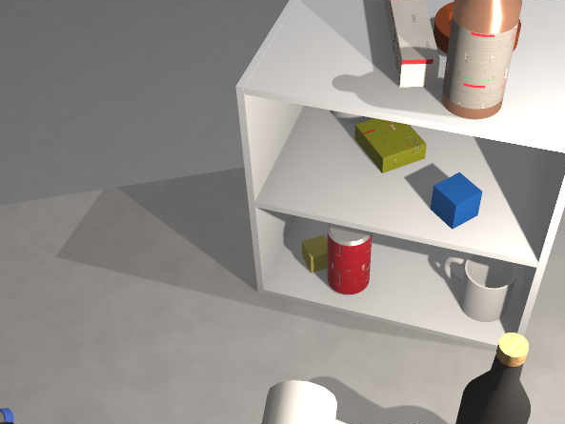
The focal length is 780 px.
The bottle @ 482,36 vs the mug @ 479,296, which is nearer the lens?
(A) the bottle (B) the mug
(A) the bottle

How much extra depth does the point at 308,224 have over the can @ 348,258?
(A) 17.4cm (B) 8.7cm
(A) 17.4cm

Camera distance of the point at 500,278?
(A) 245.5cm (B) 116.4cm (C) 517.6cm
(B) 116.4cm

